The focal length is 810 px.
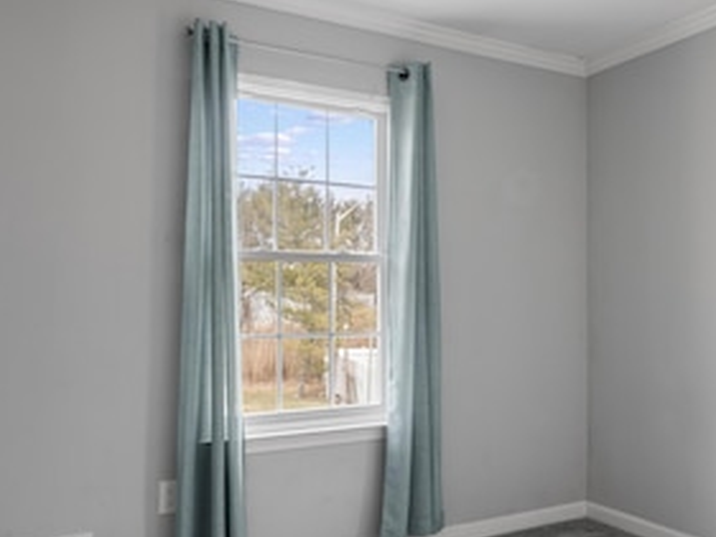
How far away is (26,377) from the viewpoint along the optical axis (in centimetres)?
313

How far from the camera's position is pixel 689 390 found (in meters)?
3.69

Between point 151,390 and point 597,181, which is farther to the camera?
point 597,181

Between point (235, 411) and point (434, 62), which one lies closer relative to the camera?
point (235, 411)

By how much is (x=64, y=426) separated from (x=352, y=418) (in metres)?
1.26

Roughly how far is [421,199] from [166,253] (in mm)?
1190

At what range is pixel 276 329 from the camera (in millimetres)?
3684

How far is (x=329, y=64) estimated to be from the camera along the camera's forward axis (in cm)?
376

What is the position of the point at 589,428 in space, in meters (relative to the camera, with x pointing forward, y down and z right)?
(4.36, 0.91, 1.31)

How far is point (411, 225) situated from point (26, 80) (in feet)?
5.38

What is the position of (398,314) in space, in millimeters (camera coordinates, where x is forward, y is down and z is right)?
(3775, 221, 205)

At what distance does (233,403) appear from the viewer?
3339 mm

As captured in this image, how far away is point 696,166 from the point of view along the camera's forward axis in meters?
3.69

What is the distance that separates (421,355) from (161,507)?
131cm

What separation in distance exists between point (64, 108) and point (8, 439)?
4.09 feet

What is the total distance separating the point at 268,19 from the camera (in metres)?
3.64

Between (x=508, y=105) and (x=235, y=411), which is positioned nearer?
(x=235, y=411)

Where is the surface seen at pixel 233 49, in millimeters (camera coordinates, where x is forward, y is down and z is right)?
(3470, -891, -491)

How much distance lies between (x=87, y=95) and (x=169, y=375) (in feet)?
3.69

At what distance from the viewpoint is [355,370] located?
3.88 meters

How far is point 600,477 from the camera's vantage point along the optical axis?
4.26m
